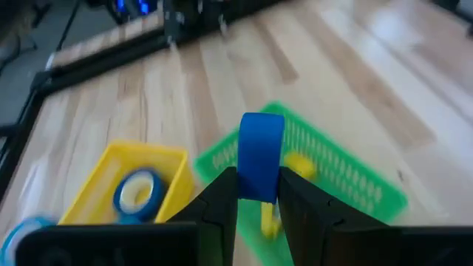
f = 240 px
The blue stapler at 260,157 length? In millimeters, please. 37 mm
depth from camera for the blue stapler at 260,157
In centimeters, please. 10 cm
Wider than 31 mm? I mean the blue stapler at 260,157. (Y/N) N
